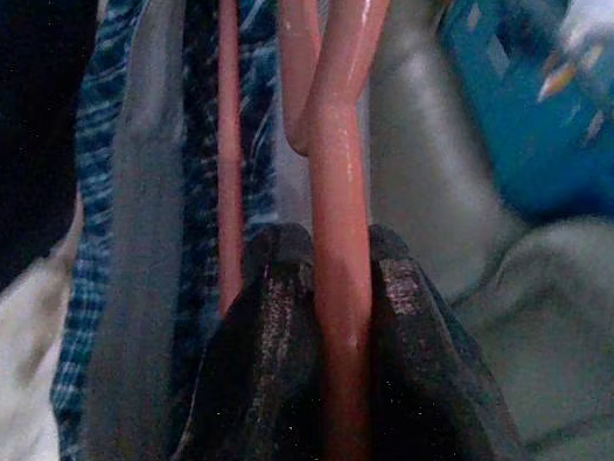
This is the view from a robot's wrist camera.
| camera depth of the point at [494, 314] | 636 mm |
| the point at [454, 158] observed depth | 767 mm |
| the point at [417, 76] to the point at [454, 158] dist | 247 mm |
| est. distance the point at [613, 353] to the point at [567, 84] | 328 mm |
